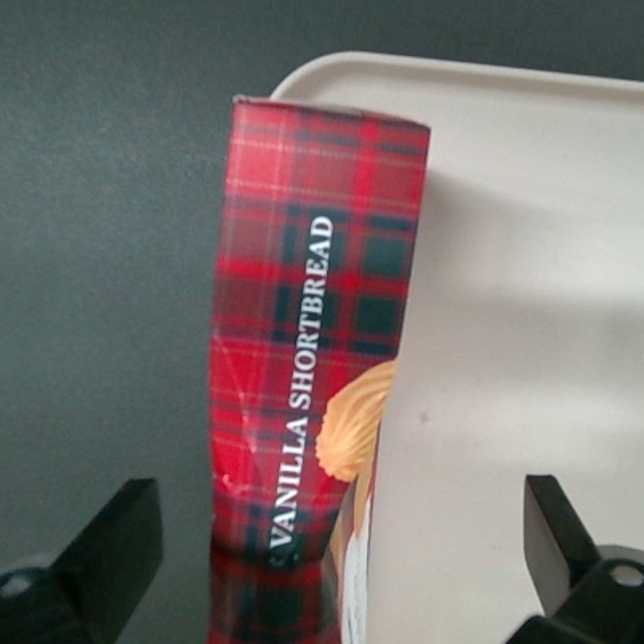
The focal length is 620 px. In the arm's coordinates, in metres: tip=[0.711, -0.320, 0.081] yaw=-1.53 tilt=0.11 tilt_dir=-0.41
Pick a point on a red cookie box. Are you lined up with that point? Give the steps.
Red cookie box: pixel (309, 369)
Going straight down, the gripper lands at: (338, 481)
Error right in the picture: about -0.004 m
Error up in the picture: about 0.037 m
Picture right, in the arm's axes = (cos(yaw), sin(yaw)) = (cos(-1.53), sin(-1.53)) = (0.041, -0.999)
Picture up, in the arm's axes = (-sin(yaw), cos(yaw)) = (0.999, 0.041)
Move = error right * picture right + error up * picture up = -0.004 * (0.041, -0.999) + 0.037 * (0.999, 0.041) = (0.037, 0.006) m
New position = tip + move = (0.711, -0.320) + (0.037, 0.006) = (0.748, -0.314) m
Distance to move = sqrt(0.037^2 + 0.006^2) = 0.037 m
Lined up (within 0.02 m)? 0.037 >= 0.02, so no
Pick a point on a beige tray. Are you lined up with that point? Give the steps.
Beige tray: pixel (638, 209)
Going straight down, the gripper lands at: (338, 481)
Error right in the picture: about 0.114 m
Error up in the picture: about 0.073 m
Picture right, in the arm's axes = (cos(yaw), sin(yaw)) = (cos(-1.53), sin(-1.53)) = (0.041, -0.999)
Picture up, in the arm's axes = (-sin(yaw), cos(yaw)) = (0.999, 0.041)
Move = error right * picture right + error up * picture up = 0.114 * (0.041, -0.999) + 0.073 * (0.999, 0.041) = (0.078, -0.111) m
New position = tip + move = (0.711, -0.320) + (0.078, -0.111) = (0.789, -0.431) m
Distance to move = sqrt(0.078^2 + (-0.111)^2) = 0.136 m
Lined up (within 0.02 m)? 0.136 >= 0.02, so no
